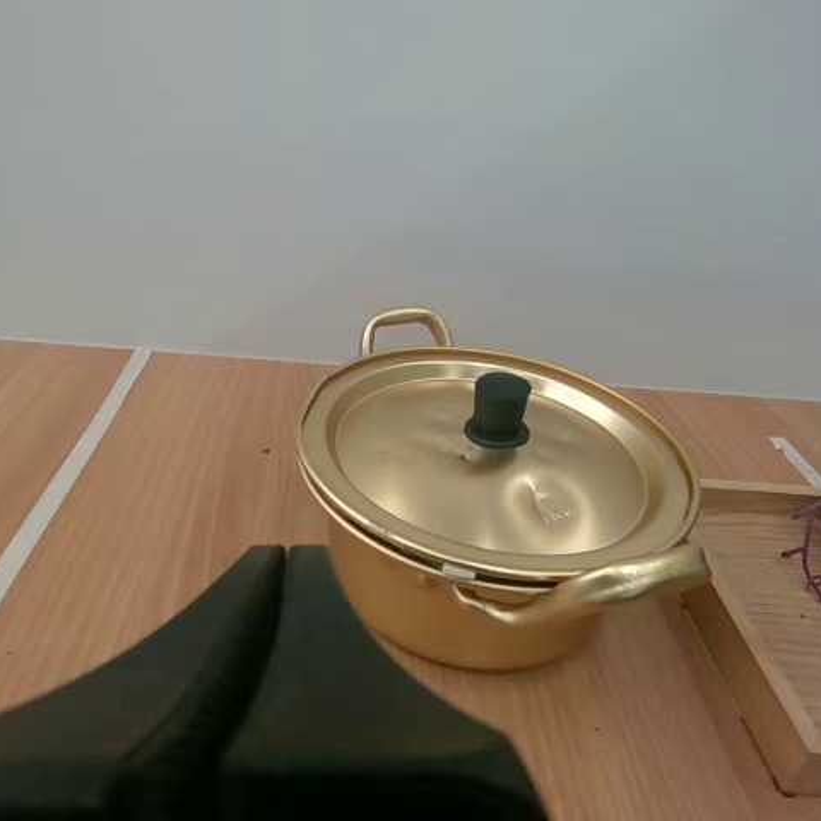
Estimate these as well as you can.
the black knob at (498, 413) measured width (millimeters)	20
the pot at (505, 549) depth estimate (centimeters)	23.3
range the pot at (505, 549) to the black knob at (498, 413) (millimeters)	62
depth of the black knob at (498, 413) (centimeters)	27.3
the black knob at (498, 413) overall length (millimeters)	32
